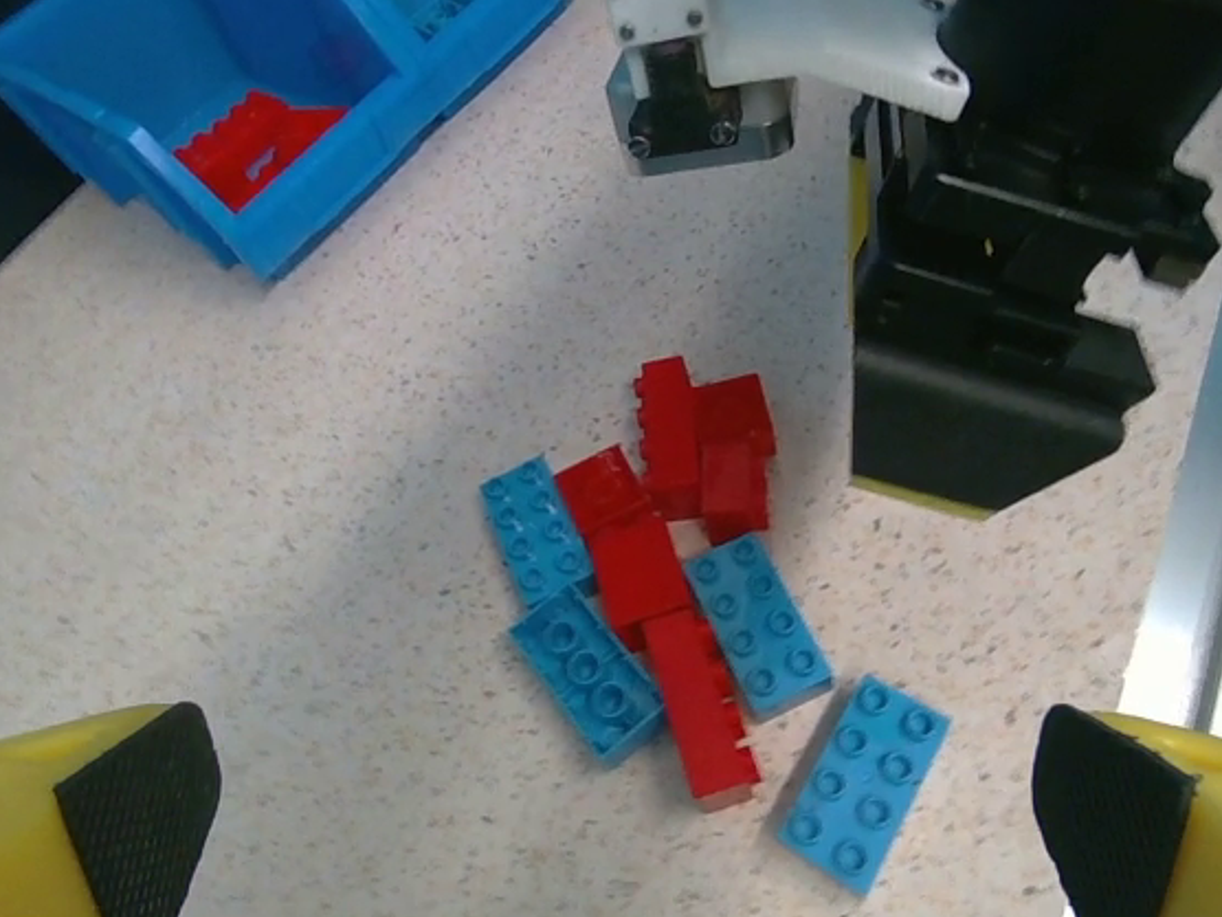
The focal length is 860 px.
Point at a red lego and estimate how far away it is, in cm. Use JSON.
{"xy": [686, 660], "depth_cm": 30.3}
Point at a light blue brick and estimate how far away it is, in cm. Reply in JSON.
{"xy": [603, 691], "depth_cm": 31.4}
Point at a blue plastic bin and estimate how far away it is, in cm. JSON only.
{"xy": [383, 16], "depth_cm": 48.3}
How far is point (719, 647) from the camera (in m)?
0.318
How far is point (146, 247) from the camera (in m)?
0.559
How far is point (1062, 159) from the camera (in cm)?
16.8
